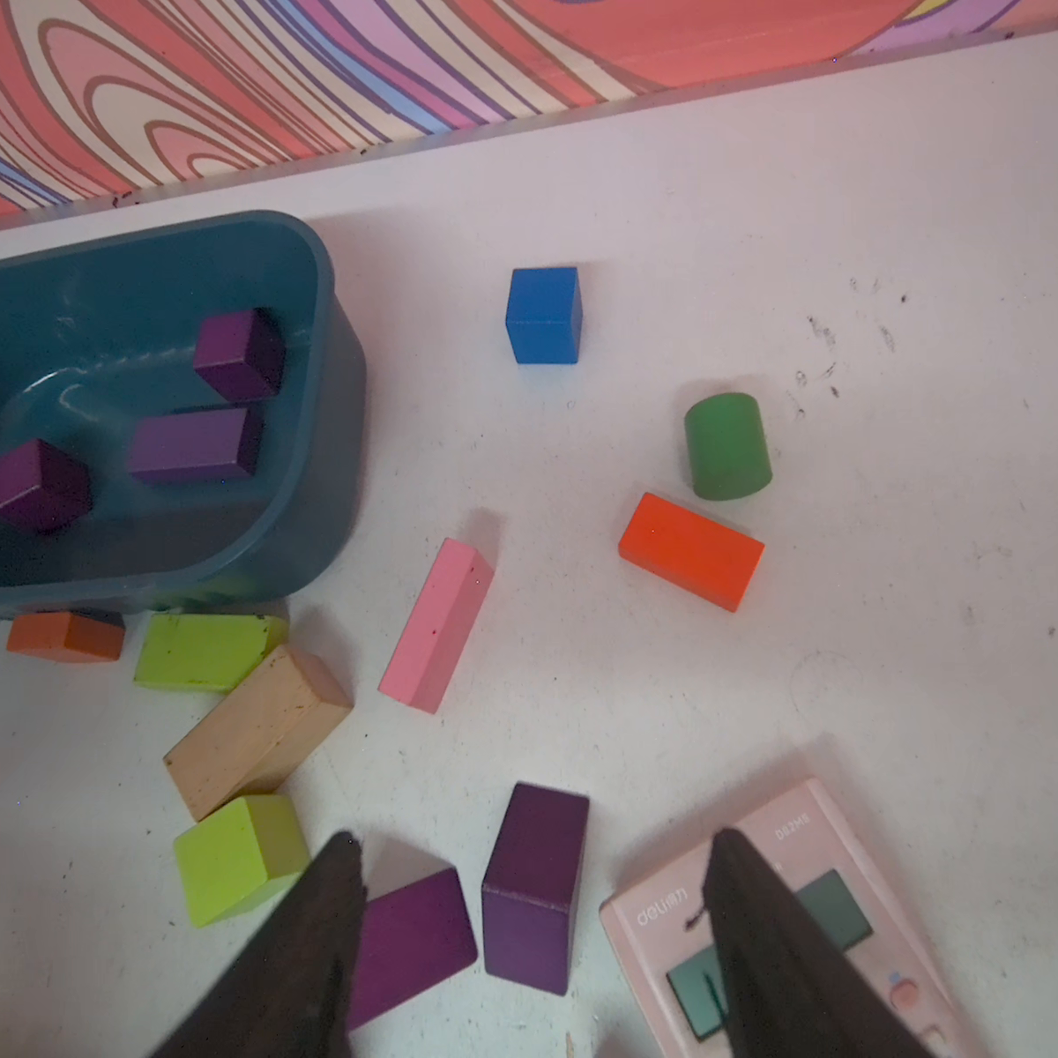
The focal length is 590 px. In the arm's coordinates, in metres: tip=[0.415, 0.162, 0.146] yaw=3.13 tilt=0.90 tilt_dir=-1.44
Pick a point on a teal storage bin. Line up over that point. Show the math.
Teal storage bin: at (45, 343)
Where the gripper would land: (599, 838)
Error right in the image ≈ -0.295 m
Error up in the image ≈ 0.226 m
Image right, in the arm's axes = (cos(yaw), sin(yaw)) = (cos(3.13), sin(3.13)) = (-1.000, 0.012)
Image up, in the arm's axes = (-sin(yaw), cos(yaw)) = (-0.012, -1.000)
Move = error right × image right + error up × image up = -0.295 × (-1.000, 0.012) + 0.226 × (-0.012, -1.000) = (0.292, -0.230) m
Goal = tip + move = (0.415, 0.162) + (0.292, -0.230) = (0.707, -0.068) m
Length of the move = √(0.292² + (-0.230)²) = 0.372 m
Lined up before moving (within 0.02 m)? 0.372 ≥ 0.02, so no
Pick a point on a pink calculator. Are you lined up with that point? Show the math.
Pink calculator: at (798, 828)
Where the gripper would land: (599, 838)
Error right in the image ≈ 0.065 m
Error up in the image ≈ 0.005 m
Image right, in the arm's axes = (cos(yaw), sin(yaw)) = (cos(3.13), sin(3.13)) = (-1.000, 0.012)
Image up, in the arm's axes = (-sin(yaw), cos(yaw)) = (-0.012, -1.000)
Move = error right × image right + error up × image up = 0.065 × (-1.000, 0.012) + 0.005 × (-0.012, -1.000) = (-0.065, -0.004) m
Goal = tip + move = (0.415, 0.162) + (-0.065, -0.004) = (0.350, 0.158) m
Length of the move = √((-0.065)² + (-0.004)²) = 0.065 m
Lined up (within 0.02 m)? 0.065 ≥ 0.02, so no
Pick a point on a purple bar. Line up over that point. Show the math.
Purple bar: at (415, 935)
Where the gripper would land: (599, 838)
Error right in the image ≈ -0.063 m
Error up in the image ≈ -0.028 m
Image right, in the arm's axes = (cos(yaw), sin(yaw)) = (cos(3.13), sin(3.13)) = (-1.000, 0.012)
Image up, in the arm's axes = (-sin(yaw), cos(yaw)) = (-0.012, -1.000)
Move = error right × image right + error up × image up = -0.063 × (-1.000, 0.012) + (-0.028) × (-0.012, -1.000) = (0.063, 0.027) m
Goal = tip + move = (0.415, 0.162) + (0.063, 0.027) = (0.478, 0.189) m
Length of the move = √(0.063² + 0.027²) = 0.069 m
Lined up before moving (within 0.02 m)? 0.069 ≥ 0.02, so no
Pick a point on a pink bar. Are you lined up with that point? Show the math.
Pink bar: at (457, 585)
Where the gripper would land: (599, 838)
Error right in the image ≈ -0.050 m
Error up in the image ≈ 0.082 m
Image right, in the arm's axes = (cos(yaw), sin(yaw)) = (cos(3.13), sin(3.13)) = (-1.000, 0.012)
Image up, in the arm's axes = (-sin(yaw), cos(yaw)) = (-0.012, -1.000)
Move = error right × image right + error up × image up = -0.050 × (-1.000, 0.012) + 0.082 × (-0.012, -1.000) = (0.049, -0.083) m
Goal = tip + move = (0.415, 0.162) + (0.049, -0.083) = (0.464, 0.079) m
Length of the move = √(0.049² + (-0.083)²) = 0.096 m
Lined up (within 0.02 m)? 0.096 ≥ 0.02, so no
